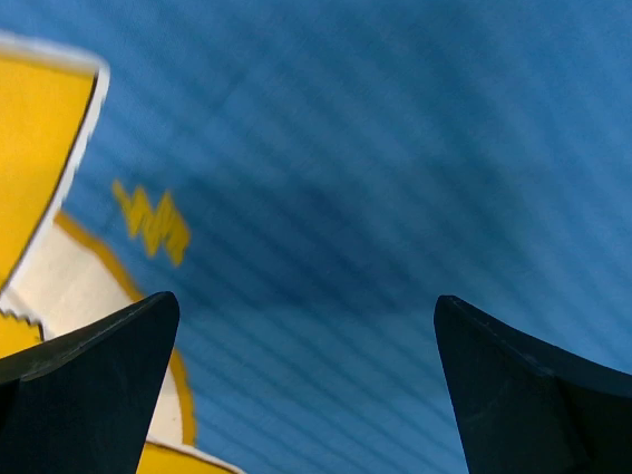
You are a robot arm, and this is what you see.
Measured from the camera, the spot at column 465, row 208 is 15.9 centimetres away.
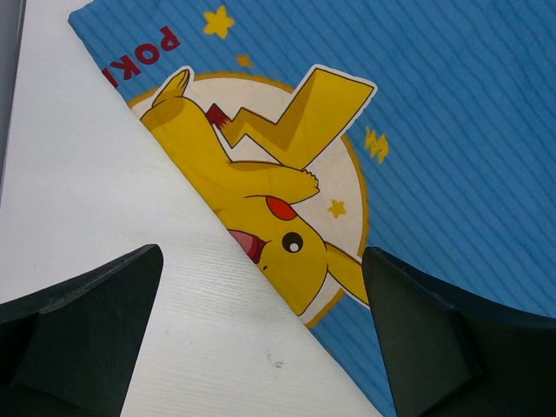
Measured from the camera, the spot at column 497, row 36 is 29.0 centimetres away.
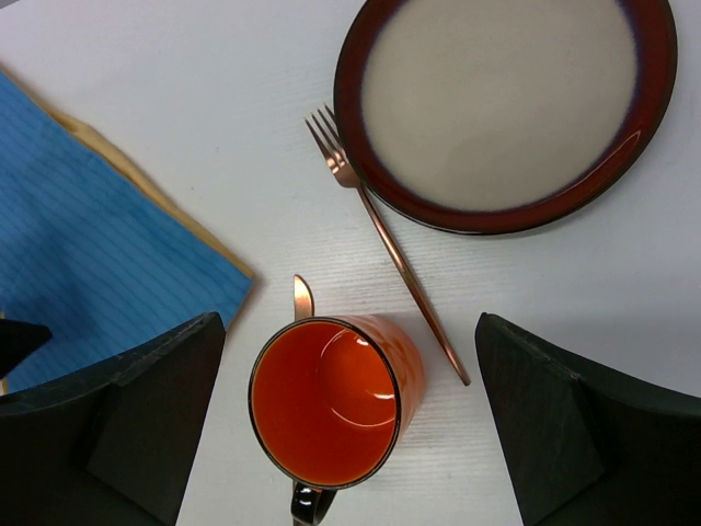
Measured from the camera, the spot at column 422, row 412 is 29.0 centimetres away.
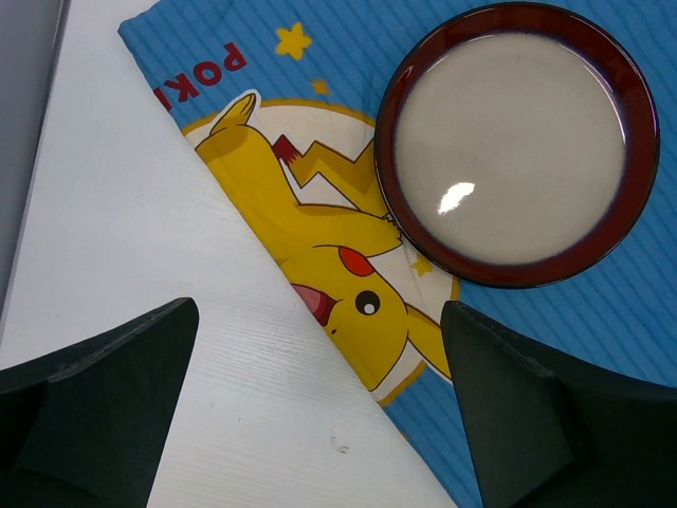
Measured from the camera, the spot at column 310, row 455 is 32.5 centimetres away.
